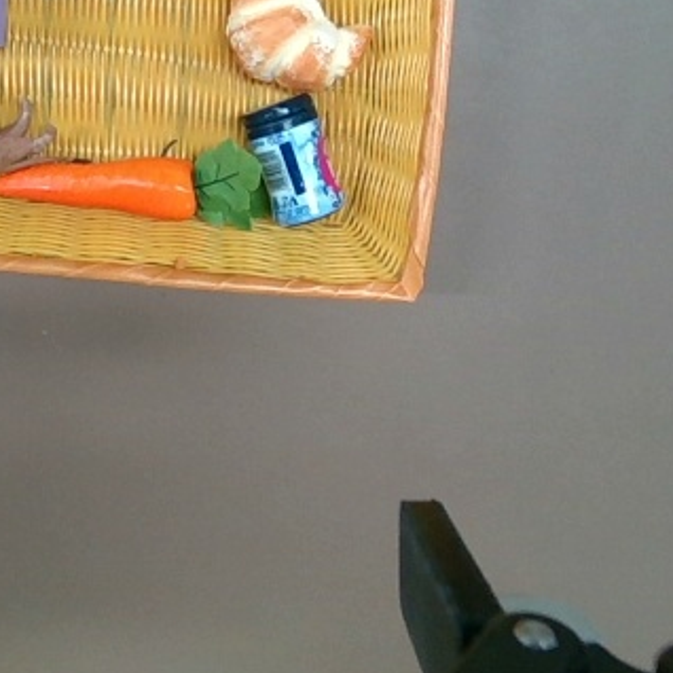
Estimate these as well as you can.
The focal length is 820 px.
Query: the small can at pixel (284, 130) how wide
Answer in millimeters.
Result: 42 mm
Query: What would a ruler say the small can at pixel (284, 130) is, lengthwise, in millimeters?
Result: 80 mm
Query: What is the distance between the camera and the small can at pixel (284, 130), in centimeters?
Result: 51.8 cm
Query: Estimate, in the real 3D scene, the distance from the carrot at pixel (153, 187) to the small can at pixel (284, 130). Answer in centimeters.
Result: 9.2 cm
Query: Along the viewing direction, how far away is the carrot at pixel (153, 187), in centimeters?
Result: 53.4 cm
